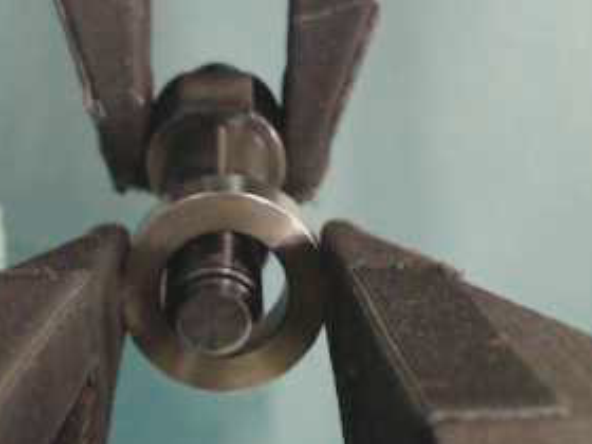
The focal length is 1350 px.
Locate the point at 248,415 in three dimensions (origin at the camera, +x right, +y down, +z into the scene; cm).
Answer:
(-0.8, 3.4, 24.0)

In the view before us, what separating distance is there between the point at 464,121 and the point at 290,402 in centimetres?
8.0

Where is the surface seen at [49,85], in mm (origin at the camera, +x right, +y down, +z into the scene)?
(-50, -28, 272)

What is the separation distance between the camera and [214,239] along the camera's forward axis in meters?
0.15

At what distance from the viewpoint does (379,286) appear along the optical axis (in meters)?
0.12

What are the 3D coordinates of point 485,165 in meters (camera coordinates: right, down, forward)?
(0.040, -0.012, 0.284)

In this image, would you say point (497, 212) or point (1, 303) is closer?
point (1, 303)

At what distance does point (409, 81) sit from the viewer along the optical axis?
0.29 metres

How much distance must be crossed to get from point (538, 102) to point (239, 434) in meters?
0.11

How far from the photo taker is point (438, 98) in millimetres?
292

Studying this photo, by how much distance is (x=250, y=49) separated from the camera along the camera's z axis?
290 millimetres

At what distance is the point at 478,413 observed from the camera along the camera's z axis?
0.08 m

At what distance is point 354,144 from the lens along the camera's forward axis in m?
0.28

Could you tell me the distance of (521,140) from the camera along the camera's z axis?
0.952 ft

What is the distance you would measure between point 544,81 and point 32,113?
0.373 ft

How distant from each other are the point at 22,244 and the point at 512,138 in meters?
0.11

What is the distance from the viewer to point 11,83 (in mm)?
271

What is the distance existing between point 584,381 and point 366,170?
188 mm

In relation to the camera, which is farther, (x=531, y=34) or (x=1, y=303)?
(x=531, y=34)
